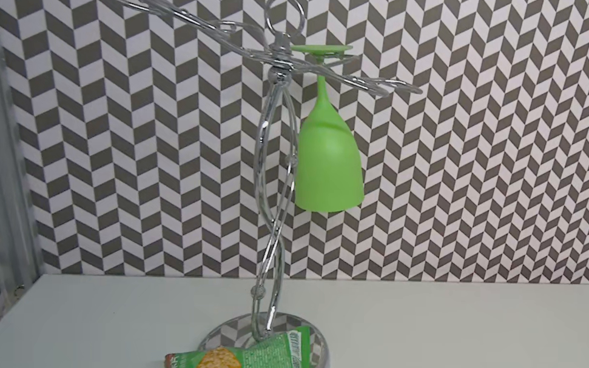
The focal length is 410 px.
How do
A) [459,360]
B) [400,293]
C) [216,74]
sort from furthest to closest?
[400,293] > [216,74] > [459,360]

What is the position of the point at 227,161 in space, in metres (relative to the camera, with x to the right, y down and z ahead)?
(-0.081, -0.026, 0.614)

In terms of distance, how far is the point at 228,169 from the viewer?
0.62m

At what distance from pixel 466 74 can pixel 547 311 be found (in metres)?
0.40

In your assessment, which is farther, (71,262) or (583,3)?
(71,262)

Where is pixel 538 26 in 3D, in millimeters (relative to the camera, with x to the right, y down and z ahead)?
(341, -212, 516)

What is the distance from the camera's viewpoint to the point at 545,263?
667mm

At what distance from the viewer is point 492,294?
0.64 meters

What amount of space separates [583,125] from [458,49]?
254mm

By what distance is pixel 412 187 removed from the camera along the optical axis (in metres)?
0.62

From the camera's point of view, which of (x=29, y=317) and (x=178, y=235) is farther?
(x=178, y=235)

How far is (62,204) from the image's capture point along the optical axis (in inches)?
25.24

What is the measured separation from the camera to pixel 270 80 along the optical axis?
375mm

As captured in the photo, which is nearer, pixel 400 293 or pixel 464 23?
pixel 464 23

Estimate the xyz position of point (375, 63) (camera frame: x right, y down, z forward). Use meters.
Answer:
(0.113, -0.152, 0.553)

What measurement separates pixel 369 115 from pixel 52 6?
0.36 meters

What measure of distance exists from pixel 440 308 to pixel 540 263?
9.32 inches

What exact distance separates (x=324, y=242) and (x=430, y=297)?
0.19 metres

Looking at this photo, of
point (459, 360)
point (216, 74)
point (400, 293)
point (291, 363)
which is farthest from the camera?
point (400, 293)

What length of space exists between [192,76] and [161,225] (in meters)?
0.20

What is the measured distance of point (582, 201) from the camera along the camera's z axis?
0.62 meters

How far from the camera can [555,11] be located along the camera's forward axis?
507 mm

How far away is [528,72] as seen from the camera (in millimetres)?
544
